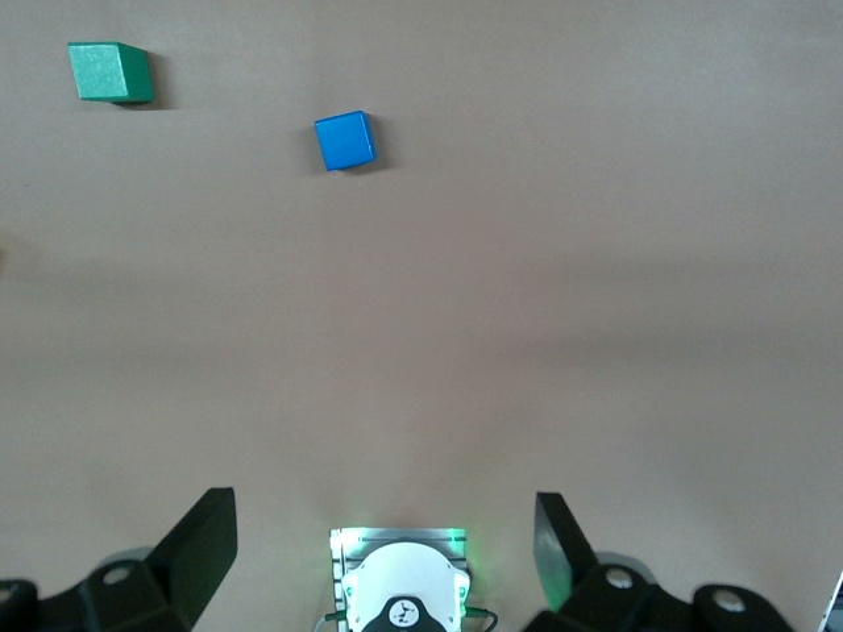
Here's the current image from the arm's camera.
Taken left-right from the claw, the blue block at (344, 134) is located 6.6 cm to the left.
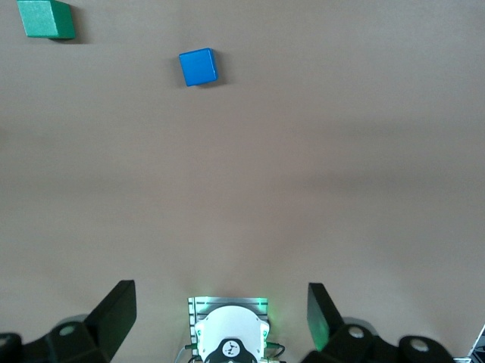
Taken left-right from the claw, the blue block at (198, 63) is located 5.9 cm to the left.
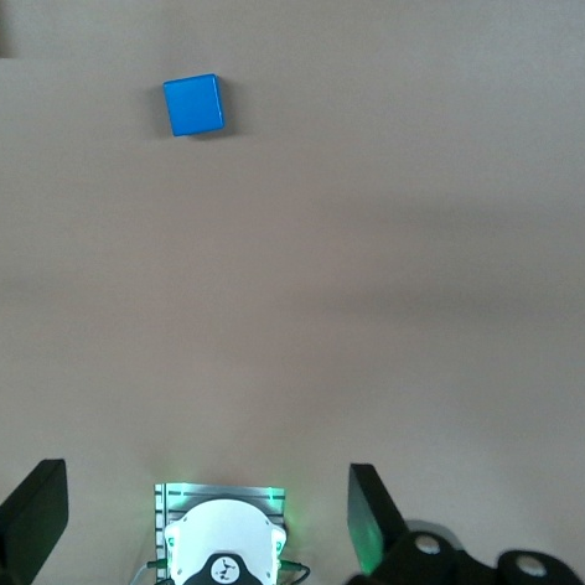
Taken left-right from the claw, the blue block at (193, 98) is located 3.4 cm to the left.
